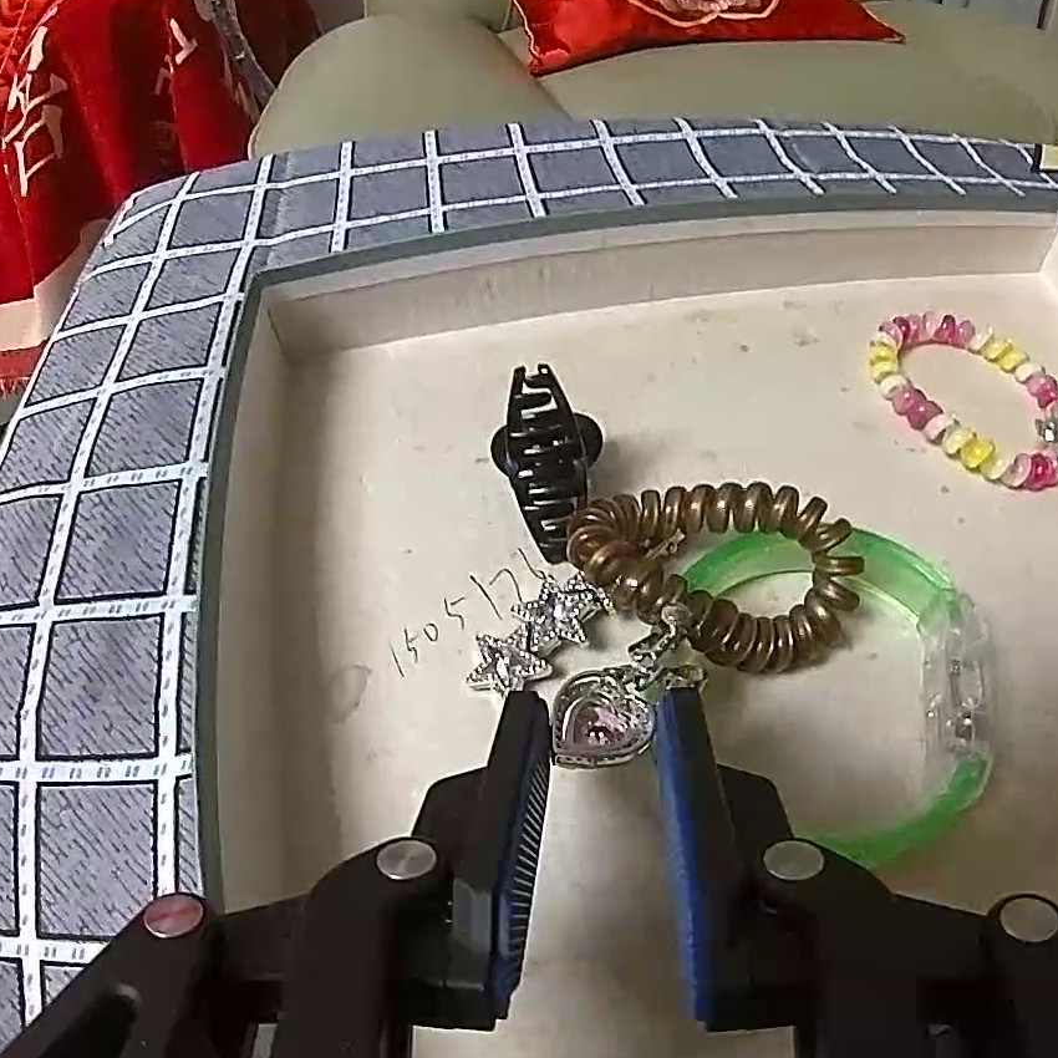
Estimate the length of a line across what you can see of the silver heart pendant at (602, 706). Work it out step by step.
True span ≈ 1.8 cm
Opposite edges: (601, 670), (604, 766)
Apparent span = sqrt((604 - 601)^2 + (766 - 670)^2) = 96 px
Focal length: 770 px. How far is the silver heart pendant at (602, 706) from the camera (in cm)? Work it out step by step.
Distance = focal length * true span / apparent span = 770 * 1.8 / 96 = 14.4 cm
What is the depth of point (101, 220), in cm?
61.6
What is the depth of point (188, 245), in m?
0.271
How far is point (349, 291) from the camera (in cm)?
21.1
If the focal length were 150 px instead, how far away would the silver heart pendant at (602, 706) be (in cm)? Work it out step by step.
Distance = focal length * true span / apparent span = 150 * 1.8 / 96 = 2.8 cm
